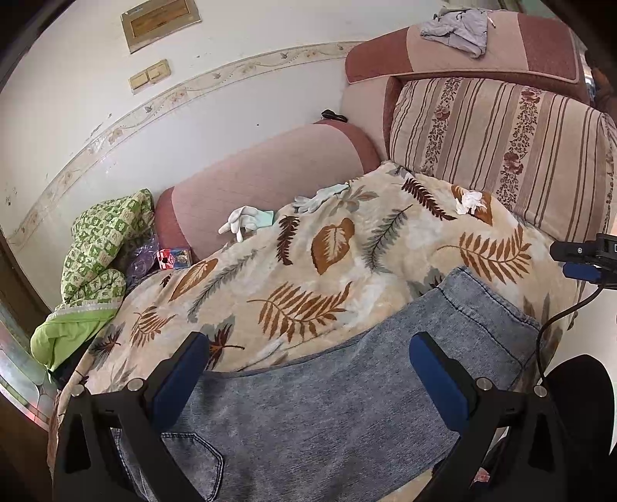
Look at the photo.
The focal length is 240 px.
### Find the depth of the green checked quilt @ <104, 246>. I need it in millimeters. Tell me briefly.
That's 514mm.

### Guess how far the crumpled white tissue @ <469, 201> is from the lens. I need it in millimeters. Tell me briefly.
The depth is 400mm.

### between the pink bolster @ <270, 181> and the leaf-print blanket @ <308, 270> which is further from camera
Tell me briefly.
The pink bolster is further.

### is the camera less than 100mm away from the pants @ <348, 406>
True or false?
false

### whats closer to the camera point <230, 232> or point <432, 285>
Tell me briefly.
Point <432, 285> is nearer the lens.

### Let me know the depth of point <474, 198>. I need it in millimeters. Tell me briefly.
Depth: 386mm.

